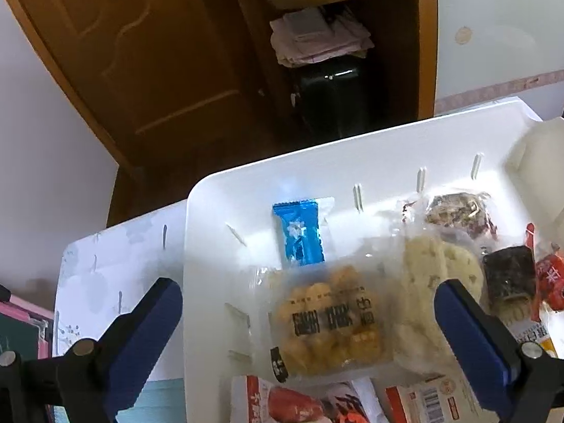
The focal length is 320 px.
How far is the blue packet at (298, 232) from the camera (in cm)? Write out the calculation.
Physical size ≈ 3.1 cm
Endpoints: (282, 235), (319, 230)
Size in pixels = √((319 - 282)² + (235 - 230)²) = 37 px
Distance from the camera = focal length · physical size / size in pixels = 320 · 3.1 / 37 = 26.8 cm
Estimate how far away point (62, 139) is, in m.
1.000
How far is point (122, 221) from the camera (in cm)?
125.0
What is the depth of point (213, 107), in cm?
134.8
